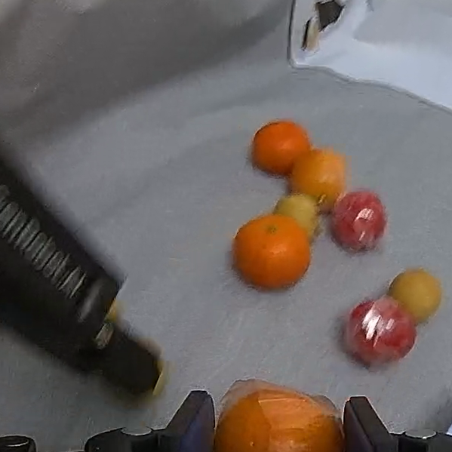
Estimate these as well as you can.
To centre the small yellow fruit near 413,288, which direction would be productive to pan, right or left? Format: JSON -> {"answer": "right"}
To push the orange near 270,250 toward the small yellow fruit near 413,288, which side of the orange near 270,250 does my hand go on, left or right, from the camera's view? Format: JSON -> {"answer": "left"}
